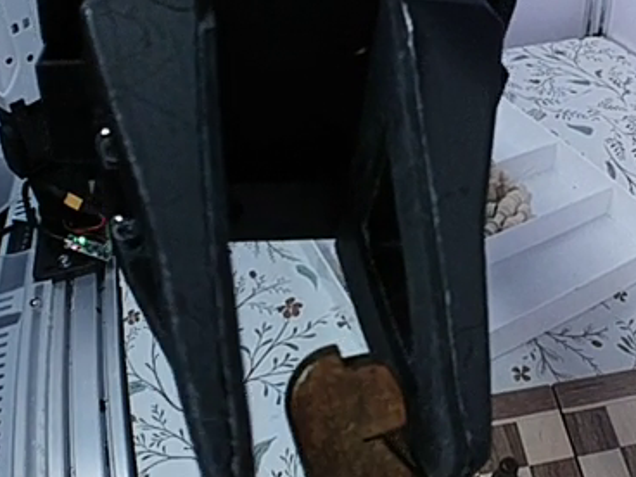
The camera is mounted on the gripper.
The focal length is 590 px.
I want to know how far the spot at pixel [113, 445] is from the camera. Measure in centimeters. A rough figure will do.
Roughly 37 cm
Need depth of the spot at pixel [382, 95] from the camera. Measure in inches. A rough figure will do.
Roughly 4 in
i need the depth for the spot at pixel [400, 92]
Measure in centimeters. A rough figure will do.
Roughly 9 cm
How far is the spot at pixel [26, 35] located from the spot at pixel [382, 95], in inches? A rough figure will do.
Roughly 16 in
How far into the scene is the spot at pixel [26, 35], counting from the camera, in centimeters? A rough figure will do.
Roughly 41 cm
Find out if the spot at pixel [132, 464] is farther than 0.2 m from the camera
Yes
